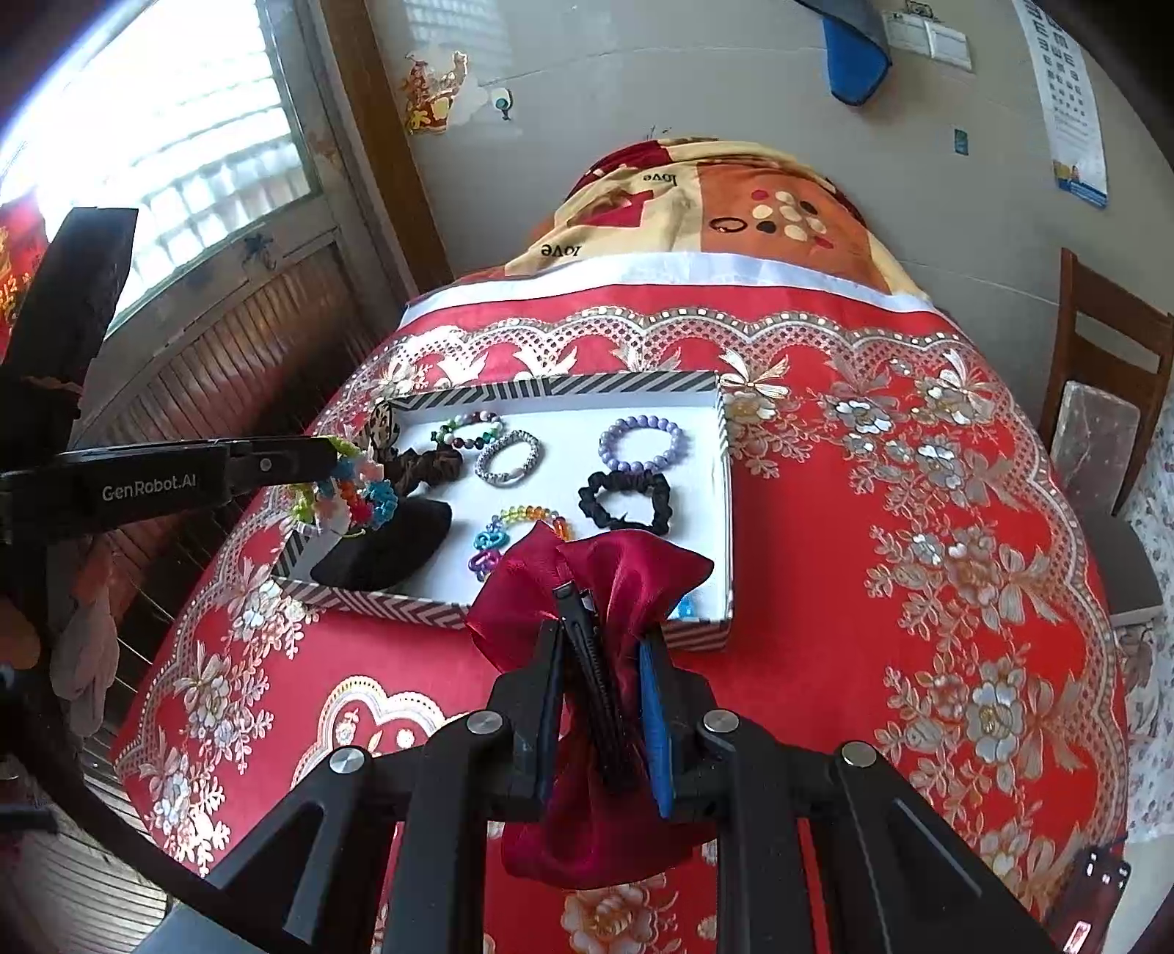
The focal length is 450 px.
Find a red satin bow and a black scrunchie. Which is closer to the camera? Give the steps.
Red satin bow: pixel (593, 836), depth ≈ 8.6 cm
Black scrunchie: pixel (654, 485), depth ≈ 30.8 cm
Comparison: 8.6 < 30.8
Answer: red satin bow
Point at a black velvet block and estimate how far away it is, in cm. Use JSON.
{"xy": [373, 561], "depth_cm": 26.8}
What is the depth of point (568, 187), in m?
0.66
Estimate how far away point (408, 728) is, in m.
0.23
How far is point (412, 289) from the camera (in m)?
0.79
